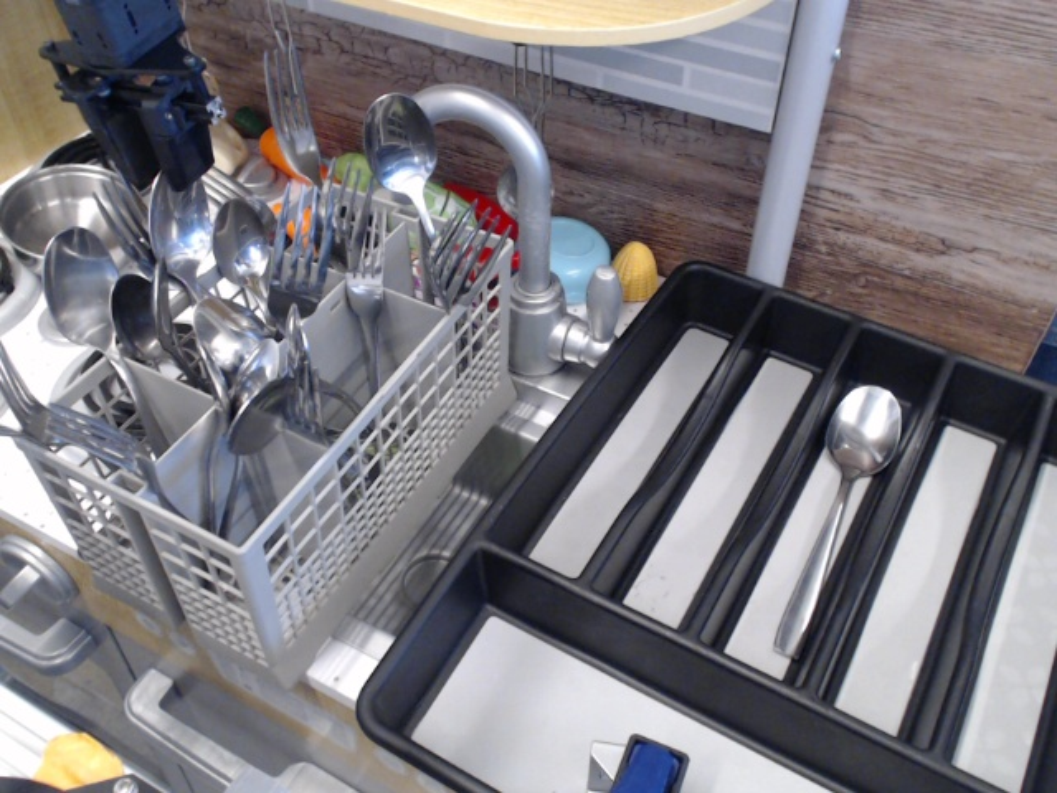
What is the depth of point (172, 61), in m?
0.46
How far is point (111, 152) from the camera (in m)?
0.51
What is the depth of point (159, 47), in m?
0.48
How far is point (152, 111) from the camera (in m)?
0.47
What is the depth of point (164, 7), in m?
0.48
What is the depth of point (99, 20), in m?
0.45
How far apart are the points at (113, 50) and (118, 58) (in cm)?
0.4
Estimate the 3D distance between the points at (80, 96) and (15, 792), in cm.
35.2
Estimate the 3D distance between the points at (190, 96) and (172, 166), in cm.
3.7
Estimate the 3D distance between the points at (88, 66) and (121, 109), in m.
0.03
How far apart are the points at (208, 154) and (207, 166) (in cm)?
0.7
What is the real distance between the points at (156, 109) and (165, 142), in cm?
1.8
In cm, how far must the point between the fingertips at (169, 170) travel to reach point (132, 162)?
1.9
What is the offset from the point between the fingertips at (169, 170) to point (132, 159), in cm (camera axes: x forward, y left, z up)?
-0.2, 1.8, 0.6
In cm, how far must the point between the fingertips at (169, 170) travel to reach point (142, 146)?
2.0
